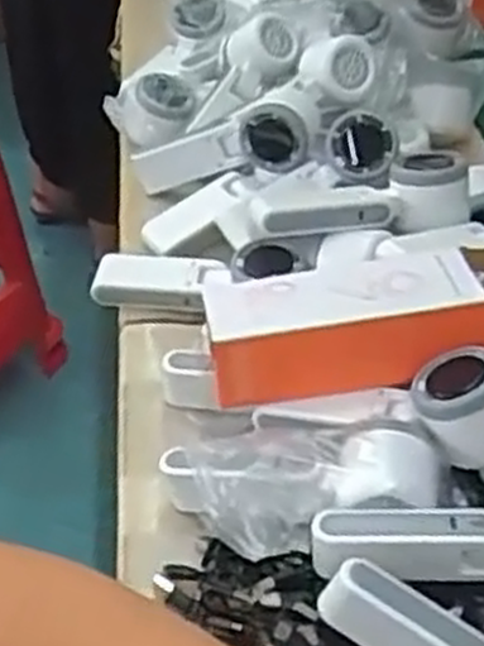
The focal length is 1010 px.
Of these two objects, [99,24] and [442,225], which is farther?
[99,24]

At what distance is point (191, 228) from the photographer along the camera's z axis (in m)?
0.829

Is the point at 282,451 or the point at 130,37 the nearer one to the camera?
the point at 282,451

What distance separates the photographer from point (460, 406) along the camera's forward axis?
0.594 meters

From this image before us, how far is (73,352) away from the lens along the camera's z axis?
1.822m

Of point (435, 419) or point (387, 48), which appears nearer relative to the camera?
point (435, 419)

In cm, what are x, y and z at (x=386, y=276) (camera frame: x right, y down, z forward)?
(9.3, -3.1, 66.1)

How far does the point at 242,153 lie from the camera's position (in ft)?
2.719

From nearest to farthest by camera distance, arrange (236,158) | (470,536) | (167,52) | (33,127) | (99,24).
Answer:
(470,536), (236,158), (167,52), (99,24), (33,127)

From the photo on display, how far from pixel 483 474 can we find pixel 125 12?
2.617ft

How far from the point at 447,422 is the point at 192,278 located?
247mm

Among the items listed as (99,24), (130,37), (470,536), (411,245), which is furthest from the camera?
(99,24)

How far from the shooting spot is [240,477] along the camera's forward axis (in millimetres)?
609

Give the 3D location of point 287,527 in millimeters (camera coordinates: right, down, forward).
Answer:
(26, 117, 586)

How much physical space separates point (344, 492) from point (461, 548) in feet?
0.228

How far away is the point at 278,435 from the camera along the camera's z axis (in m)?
0.617

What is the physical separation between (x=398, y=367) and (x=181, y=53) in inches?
19.28

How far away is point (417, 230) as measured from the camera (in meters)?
0.749

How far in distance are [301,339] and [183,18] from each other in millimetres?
501

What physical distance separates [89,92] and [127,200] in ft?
2.573

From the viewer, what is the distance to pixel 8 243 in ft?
5.148

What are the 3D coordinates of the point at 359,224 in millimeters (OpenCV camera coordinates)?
(86, -73, 744)

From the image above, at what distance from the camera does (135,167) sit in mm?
878
